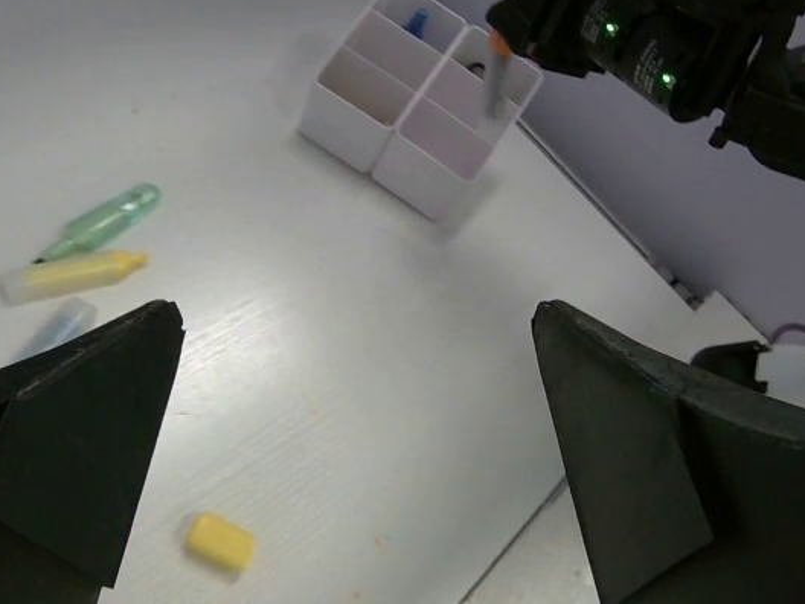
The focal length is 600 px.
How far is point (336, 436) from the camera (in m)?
0.462
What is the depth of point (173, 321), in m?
0.147
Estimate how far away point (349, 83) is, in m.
0.625
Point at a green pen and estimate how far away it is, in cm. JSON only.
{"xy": [98, 226], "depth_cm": 47.2}
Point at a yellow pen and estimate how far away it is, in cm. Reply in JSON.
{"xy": [37, 282], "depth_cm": 42.9}
